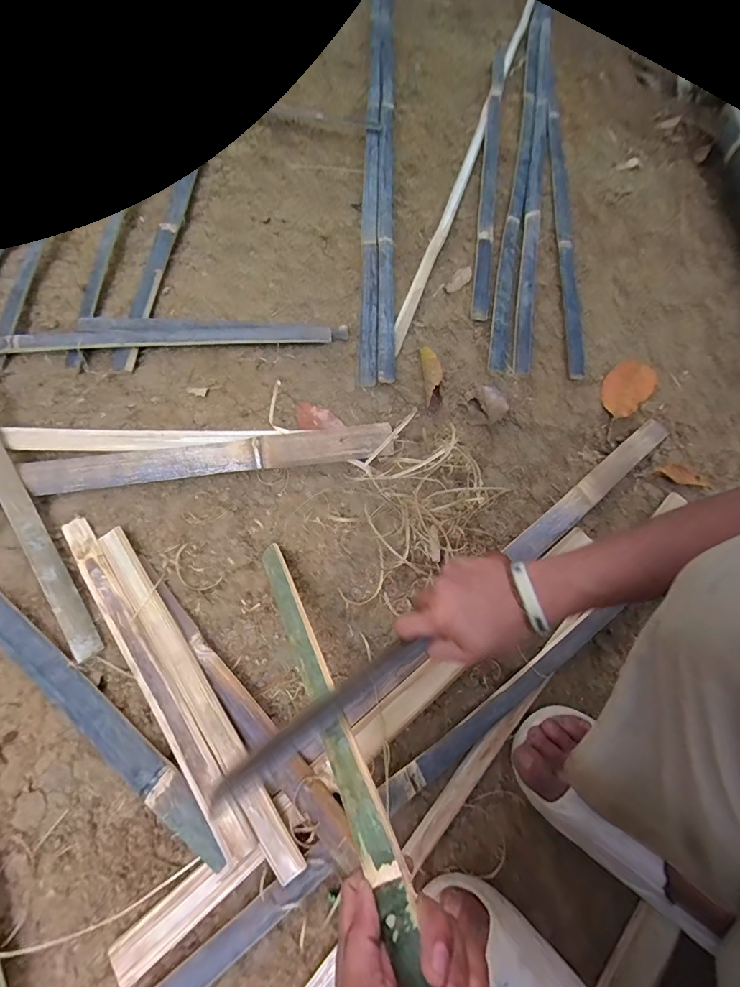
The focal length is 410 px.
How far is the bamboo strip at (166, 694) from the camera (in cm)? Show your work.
Edge pixels: (80, 517), (250, 853)
Physical span: about 39.8 cm
Apparent span = sqrt((250 - 80)^2 + (853 - 517)^2) = 377 px
Distance = focal length * physical span / apparent span = 410 * 39.8 / 377 = 43.3 cm
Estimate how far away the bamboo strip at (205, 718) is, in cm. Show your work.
Edge pixels: (104, 534), (286, 880)
Physical span: about 40.5 cm
Apparent span = sqrt((286 - 104)^2 + (880 - 534)^2) = 391 px
Distance = focal length * physical span / apparent span = 410 * 40.5 / 391 = 42.5 cm
